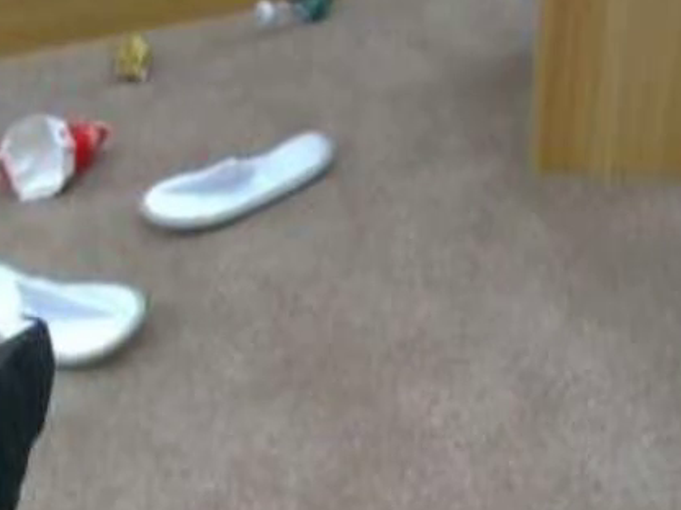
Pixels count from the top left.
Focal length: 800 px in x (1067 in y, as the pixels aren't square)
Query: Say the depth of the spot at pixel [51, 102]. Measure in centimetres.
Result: 128.1cm
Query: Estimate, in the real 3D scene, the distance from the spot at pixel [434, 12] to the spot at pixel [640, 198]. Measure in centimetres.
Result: 59.3cm
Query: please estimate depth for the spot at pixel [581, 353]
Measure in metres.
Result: 0.780m
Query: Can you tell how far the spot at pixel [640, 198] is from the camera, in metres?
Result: 0.975m
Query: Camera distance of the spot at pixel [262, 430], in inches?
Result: 28.6in
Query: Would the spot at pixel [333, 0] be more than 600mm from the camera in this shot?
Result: yes
